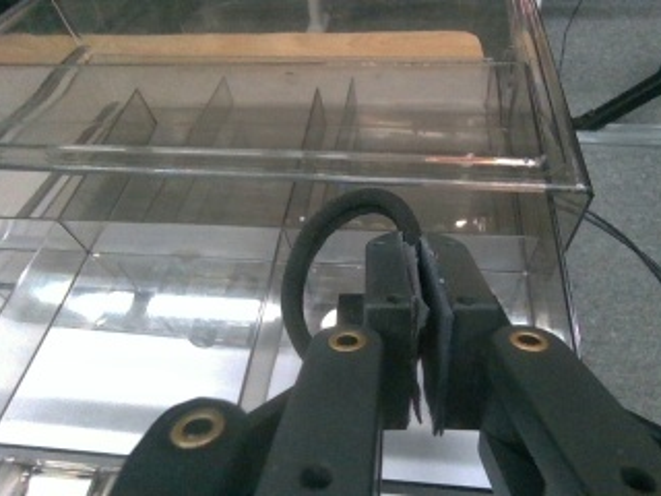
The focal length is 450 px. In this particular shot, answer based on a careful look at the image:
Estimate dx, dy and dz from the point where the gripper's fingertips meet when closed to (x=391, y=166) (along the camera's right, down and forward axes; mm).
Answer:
(-2, -28, 7)

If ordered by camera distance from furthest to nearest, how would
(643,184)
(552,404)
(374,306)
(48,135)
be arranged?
(643,184) > (48,135) > (374,306) > (552,404)

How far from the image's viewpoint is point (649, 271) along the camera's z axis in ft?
2.80

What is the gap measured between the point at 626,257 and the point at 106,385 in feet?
3.22

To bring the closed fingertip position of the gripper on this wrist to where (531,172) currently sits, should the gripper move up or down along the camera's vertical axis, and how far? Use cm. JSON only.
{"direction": "up", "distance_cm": 2.6}

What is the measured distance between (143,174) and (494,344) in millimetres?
107

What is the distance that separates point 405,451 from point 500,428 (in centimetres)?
10.4

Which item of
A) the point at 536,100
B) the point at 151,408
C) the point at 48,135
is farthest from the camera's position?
the point at 48,135

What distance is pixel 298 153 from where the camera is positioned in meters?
0.12

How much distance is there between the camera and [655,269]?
0.85 metres

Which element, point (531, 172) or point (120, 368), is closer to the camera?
point (531, 172)

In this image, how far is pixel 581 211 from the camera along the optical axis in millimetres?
110

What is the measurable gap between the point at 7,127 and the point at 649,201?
3.811ft

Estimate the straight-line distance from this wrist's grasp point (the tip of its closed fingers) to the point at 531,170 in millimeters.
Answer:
43

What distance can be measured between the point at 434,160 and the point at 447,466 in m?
0.11

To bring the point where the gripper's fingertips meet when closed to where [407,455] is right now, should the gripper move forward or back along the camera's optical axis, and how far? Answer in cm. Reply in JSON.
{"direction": "forward", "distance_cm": 5.3}

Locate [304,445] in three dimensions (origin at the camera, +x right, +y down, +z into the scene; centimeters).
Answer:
(-0.3, 2.3, 5.2)

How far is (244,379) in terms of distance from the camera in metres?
0.20

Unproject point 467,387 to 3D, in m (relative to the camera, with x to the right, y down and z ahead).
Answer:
(0.025, 0.025, 0.079)

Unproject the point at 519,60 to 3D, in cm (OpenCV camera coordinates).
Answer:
(6.7, -6.7, 15.4)

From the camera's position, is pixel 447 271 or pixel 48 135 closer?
pixel 447 271

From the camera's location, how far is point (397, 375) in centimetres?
7.9

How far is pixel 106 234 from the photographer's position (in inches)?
6.35

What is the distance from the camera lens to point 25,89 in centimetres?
21.3

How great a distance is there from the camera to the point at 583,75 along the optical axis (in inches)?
53.10

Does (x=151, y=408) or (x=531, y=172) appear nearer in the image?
(x=531, y=172)
